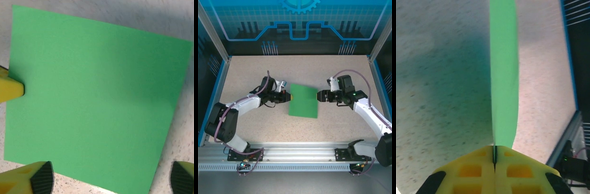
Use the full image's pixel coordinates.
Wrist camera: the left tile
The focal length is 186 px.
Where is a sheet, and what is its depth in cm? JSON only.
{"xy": [94, 99], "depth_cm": 21.1}
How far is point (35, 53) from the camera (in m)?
0.21
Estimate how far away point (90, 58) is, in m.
0.20
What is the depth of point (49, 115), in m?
0.23
